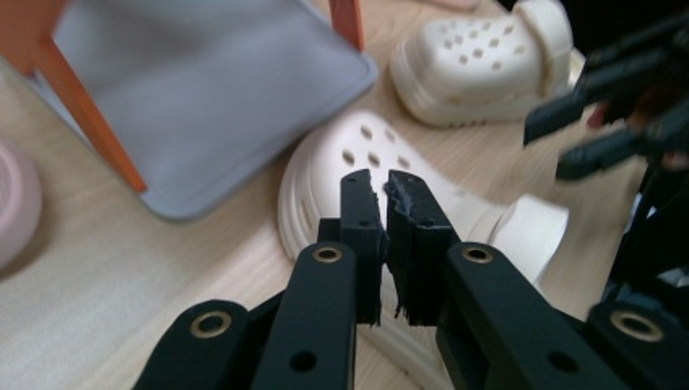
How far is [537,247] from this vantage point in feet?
0.559

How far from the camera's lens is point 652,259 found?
0.382 m

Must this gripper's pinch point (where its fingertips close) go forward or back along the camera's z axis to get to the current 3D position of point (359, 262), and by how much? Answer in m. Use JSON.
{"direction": "back", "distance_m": 0.031}

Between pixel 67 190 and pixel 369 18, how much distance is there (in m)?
0.333

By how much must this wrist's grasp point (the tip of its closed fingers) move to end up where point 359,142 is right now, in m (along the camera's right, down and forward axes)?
(0.000, -0.036, 0.114)

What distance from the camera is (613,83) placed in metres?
0.215

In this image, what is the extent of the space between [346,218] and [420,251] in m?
0.018

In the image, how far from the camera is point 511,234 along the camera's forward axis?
17.5cm

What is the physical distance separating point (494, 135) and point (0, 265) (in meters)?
0.411

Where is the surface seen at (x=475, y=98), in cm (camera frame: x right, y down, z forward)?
(12.3, -9.1, 33.2)

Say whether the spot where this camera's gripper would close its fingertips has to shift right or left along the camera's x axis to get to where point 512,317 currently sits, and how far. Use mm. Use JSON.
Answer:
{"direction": "right", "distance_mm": 17}

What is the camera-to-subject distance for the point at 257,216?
0.818 ft

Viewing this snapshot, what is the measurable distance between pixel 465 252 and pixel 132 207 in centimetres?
21.9

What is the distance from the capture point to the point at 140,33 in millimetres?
273

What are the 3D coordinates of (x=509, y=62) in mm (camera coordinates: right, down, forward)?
(151, -122, 322)

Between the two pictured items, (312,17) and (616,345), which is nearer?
(616,345)

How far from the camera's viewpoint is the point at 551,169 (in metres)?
0.394

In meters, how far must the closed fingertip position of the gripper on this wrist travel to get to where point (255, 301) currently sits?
0.146

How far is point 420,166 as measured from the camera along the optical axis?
0.774 ft

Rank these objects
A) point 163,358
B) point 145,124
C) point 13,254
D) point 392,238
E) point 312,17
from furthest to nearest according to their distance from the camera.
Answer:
point 312,17 > point 145,124 > point 13,254 > point 392,238 > point 163,358

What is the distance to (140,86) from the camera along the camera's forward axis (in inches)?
9.96

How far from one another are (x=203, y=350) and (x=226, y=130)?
0.230 metres

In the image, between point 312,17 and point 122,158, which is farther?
point 312,17

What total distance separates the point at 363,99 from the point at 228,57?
0.411ft

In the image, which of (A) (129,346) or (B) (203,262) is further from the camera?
(B) (203,262)

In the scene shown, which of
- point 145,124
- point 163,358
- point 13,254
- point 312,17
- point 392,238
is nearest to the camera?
point 163,358

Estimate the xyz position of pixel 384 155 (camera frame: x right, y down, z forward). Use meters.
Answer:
(0.026, -0.026, 0.228)
